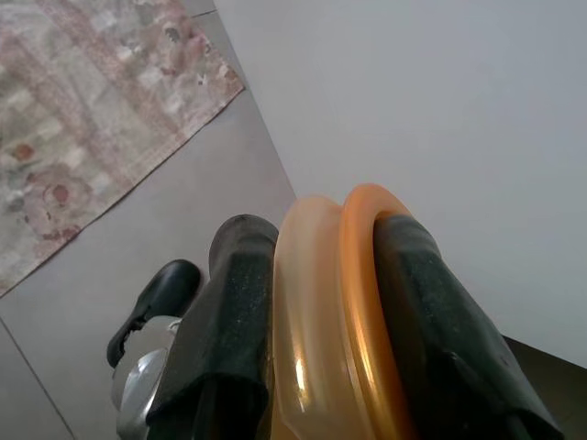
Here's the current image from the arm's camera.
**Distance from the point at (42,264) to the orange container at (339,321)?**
64.9 centimeters

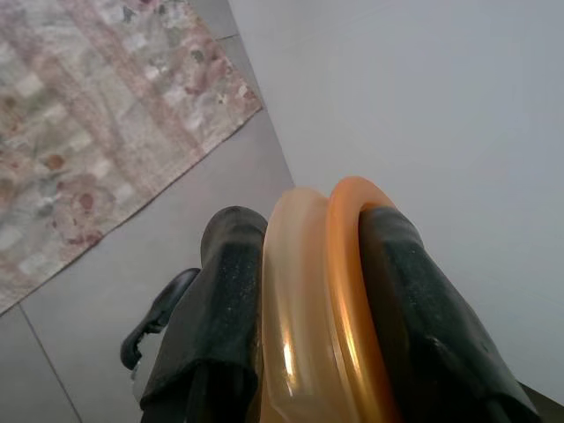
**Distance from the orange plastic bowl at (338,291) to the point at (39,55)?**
67.9 centimeters

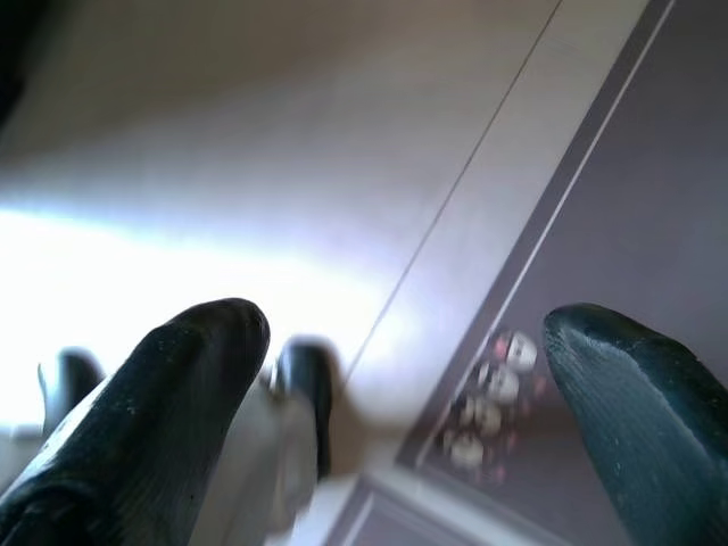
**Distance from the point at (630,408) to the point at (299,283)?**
58.6 centimeters

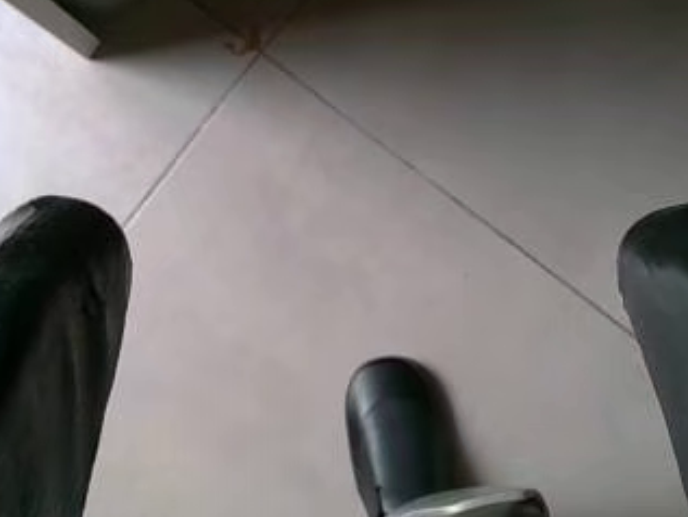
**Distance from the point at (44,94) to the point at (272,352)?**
27.3 centimeters

